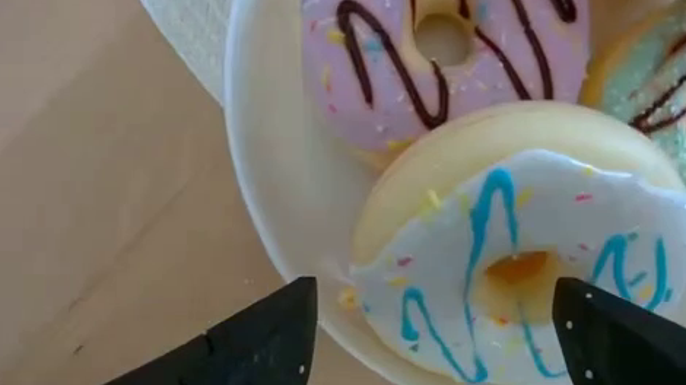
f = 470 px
What distance separates the pink donut at [440, 35] from the camera, in inches? Answer in JSON.

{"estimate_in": 5.5}

Depth reading at the spot at [374, 48], in inches? Answer in JSON.

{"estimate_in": 4.9}

what depth is the spot at [359, 95] at
(in inches) Answer in JSON.

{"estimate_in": 5.0}

How far does the camera sit from the spot at [288, 60], in inches? Answer in JSON.

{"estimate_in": 5.5}

Measure how far the spot at [359, 95] and the spot at [642, 191] are from each other. (in inches) Answer in JSON.

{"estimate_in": 2.8}

Quick one: depth of the spot at [539, 61], in inches? Answer in JSON.

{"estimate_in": 5.0}

